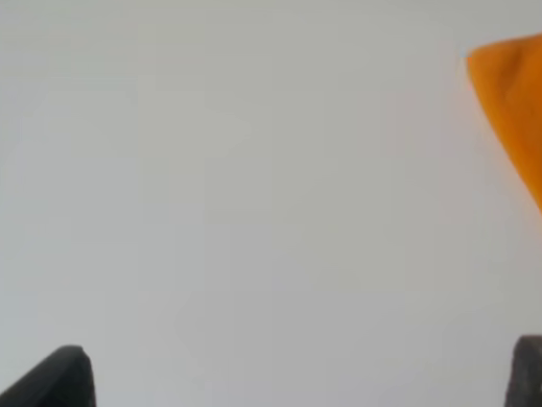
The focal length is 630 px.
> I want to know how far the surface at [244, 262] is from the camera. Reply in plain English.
Roughly 41.5cm.
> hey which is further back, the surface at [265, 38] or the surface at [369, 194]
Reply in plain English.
the surface at [265, 38]
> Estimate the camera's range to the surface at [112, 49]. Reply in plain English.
The depth is 52.3cm.
